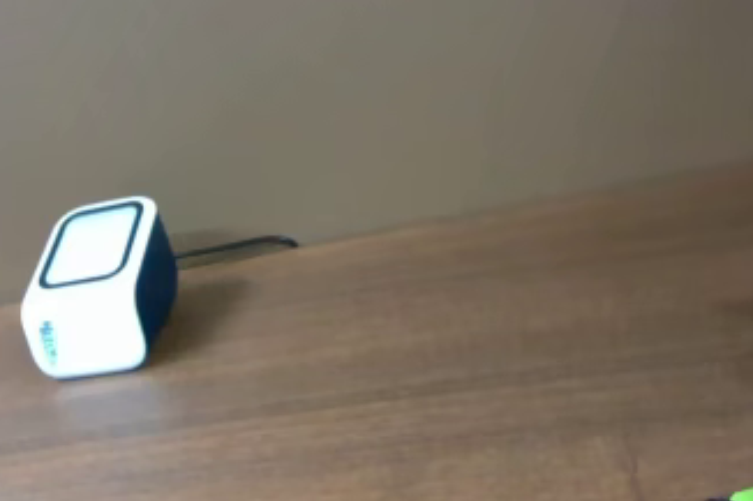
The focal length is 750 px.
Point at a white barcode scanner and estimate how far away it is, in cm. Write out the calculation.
Pixel: (100, 292)
Endpoints: (23, 301), (175, 276)
Size in pixels = sqrt((175 - 23)**2 + (301 - 276)**2) = 154 px
Real size ~ 11.1 cm
Depth = focal length * real size / size in pixels = 750 * 11.1 / 154 = 54.1 cm
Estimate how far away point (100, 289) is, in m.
0.515
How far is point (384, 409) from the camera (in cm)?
42.0
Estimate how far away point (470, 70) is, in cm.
57.3
